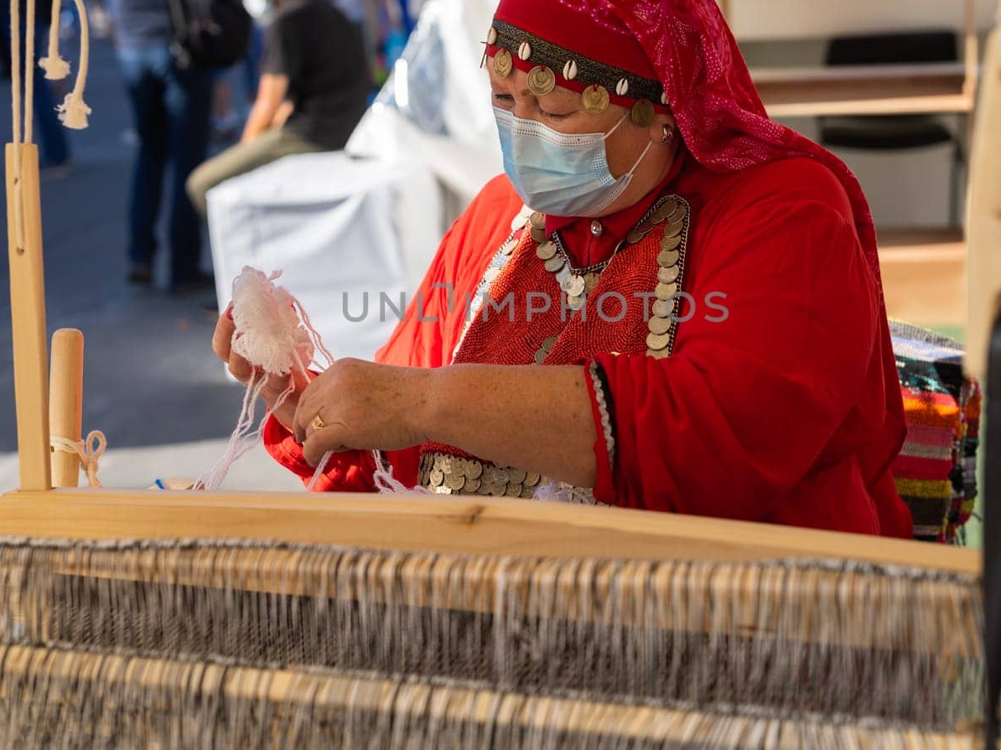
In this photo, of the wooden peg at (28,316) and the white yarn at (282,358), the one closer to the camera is the wooden peg.
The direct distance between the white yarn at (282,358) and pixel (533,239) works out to 0.27 m.
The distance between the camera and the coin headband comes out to 1.75 m.
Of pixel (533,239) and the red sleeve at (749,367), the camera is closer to the red sleeve at (749,367).
